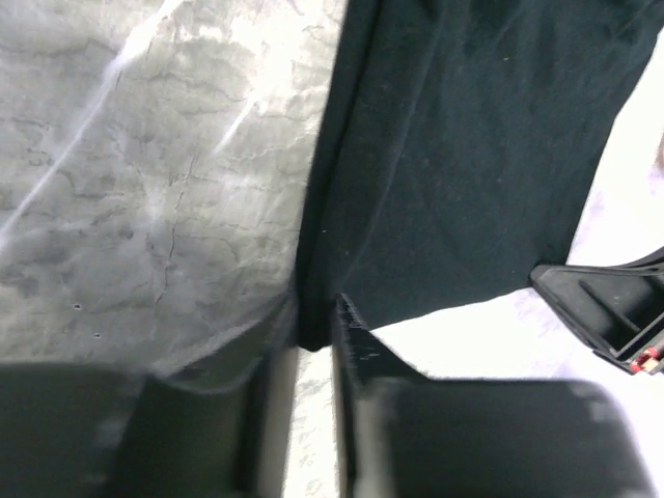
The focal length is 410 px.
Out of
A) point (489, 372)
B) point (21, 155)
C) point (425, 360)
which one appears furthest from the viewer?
point (489, 372)

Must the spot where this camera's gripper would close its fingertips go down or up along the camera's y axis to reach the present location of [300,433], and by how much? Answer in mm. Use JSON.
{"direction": "down", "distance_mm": 69}

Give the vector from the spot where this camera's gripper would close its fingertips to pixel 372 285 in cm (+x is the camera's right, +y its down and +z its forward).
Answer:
(2.4, -0.3, 2.6)

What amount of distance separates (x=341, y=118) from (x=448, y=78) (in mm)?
53

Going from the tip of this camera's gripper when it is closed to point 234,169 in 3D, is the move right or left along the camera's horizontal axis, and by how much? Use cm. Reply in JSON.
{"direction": "left", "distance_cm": 2.1}

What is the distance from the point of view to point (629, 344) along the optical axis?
0.27 metres

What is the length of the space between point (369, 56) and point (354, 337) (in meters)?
0.09

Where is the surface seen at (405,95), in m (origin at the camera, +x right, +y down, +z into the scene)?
(0.026, -0.054, 0.140)

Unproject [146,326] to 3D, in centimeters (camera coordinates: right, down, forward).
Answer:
(-5.3, 2.1, 11.6)

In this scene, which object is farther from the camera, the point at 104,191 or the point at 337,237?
the point at 337,237

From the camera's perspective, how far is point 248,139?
11.5 centimetres

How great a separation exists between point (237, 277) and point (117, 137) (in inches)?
2.18

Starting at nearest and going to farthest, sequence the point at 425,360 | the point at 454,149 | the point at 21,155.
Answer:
the point at 21,155 → the point at 454,149 → the point at 425,360

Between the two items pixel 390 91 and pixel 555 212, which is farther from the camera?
pixel 555 212

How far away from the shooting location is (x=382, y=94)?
0.450 feet

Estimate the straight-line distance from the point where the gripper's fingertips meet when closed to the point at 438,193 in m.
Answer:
0.08

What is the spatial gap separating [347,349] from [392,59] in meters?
0.10

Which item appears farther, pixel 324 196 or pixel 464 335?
pixel 464 335

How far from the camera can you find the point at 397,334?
217mm

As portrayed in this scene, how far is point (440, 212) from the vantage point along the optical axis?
0.613ft

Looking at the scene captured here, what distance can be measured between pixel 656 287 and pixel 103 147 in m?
0.34

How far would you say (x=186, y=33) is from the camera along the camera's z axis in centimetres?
9.4

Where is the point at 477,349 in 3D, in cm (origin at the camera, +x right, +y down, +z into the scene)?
(11.4, 7.5, 31.3)

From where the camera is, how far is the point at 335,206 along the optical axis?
5.65 inches

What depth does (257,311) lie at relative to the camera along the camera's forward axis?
0.470 ft

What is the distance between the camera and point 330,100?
0.13 m
